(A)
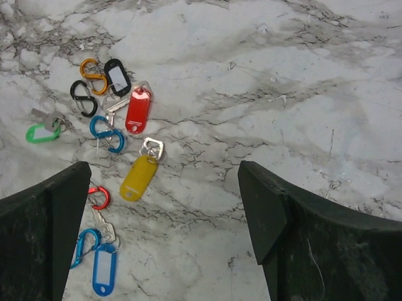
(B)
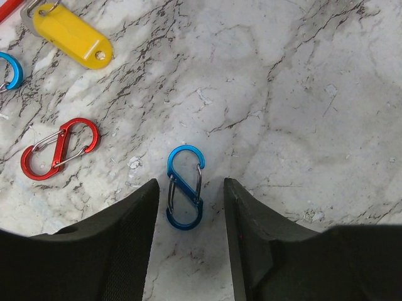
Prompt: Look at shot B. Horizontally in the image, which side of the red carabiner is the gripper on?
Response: right

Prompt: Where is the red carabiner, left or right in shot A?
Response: left

